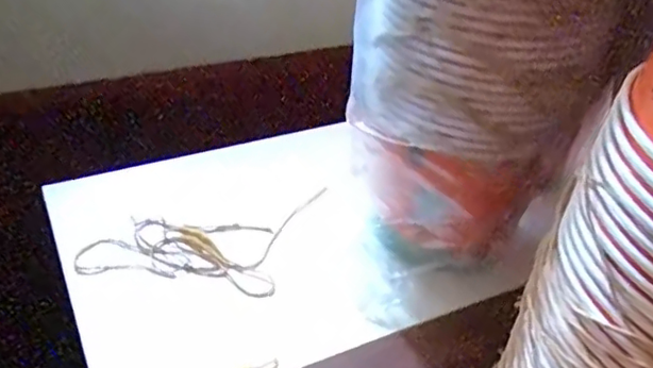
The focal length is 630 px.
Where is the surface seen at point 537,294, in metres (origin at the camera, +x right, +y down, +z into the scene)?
(0.114, 0.059, 0.339)

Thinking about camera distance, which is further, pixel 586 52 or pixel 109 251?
pixel 109 251

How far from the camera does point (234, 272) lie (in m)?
0.529

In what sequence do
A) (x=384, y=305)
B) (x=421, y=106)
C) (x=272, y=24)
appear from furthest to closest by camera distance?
(x=272, y=24), (x=384, y=305), (x=421, y=106)

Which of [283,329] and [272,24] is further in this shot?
[272,24]

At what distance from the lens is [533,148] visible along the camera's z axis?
1.491 feet

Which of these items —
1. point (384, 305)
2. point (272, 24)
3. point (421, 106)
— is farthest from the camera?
point (272, 24)

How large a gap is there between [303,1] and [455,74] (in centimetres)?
75.5

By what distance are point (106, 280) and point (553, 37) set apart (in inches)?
15.07

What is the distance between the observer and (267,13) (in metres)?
1.079

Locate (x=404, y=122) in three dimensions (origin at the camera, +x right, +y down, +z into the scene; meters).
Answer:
(0.057, -0.045, 0.460)

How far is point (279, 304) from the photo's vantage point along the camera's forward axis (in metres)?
0.506

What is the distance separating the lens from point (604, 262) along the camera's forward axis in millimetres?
277

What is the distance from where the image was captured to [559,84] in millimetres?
429

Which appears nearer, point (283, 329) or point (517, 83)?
point (517, 83)

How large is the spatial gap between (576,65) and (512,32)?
0.190ft

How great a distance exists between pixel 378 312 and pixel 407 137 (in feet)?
0.480

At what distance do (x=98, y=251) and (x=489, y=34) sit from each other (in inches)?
14.08

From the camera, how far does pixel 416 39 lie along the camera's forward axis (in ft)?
1.419

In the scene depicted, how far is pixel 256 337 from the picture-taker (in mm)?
472

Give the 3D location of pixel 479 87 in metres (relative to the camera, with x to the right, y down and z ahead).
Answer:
(0.103, -0.065, 0.423)

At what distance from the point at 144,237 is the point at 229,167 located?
14.9cm

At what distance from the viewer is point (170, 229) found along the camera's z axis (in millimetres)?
563
